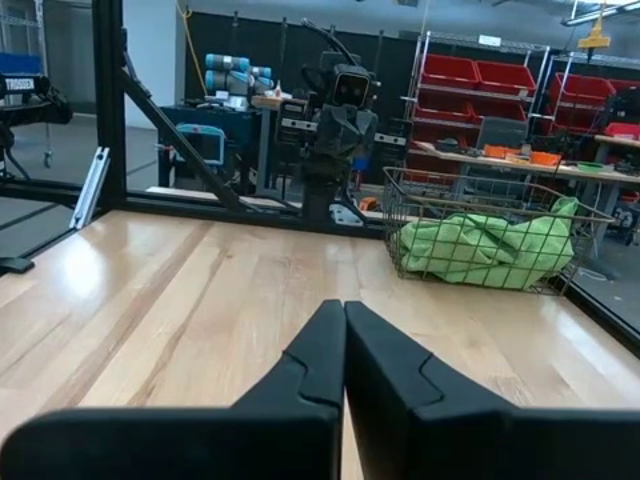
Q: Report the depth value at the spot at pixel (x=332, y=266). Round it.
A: ~24 in.
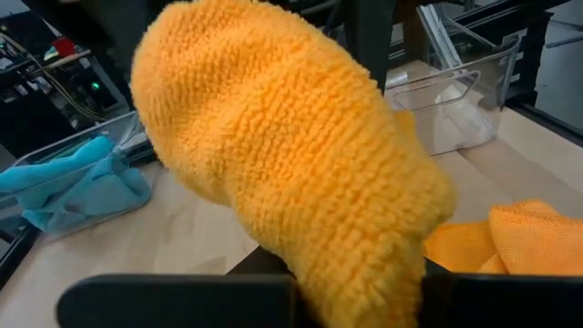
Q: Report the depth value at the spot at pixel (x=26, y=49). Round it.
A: ~146 in.
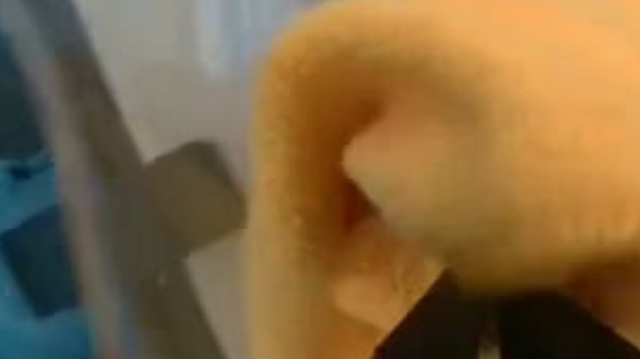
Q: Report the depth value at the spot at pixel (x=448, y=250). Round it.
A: ~4 in.
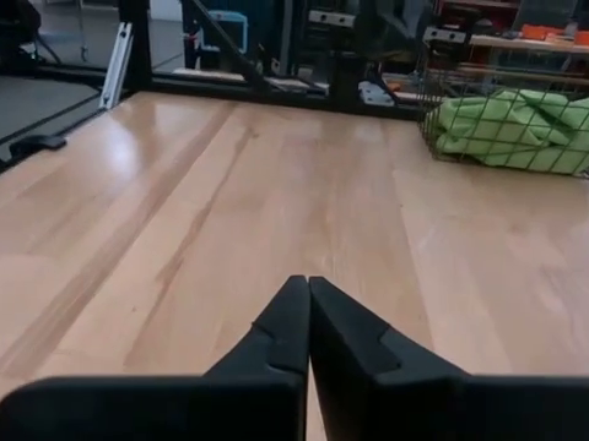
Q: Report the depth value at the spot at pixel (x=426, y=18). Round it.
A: ~17 in.
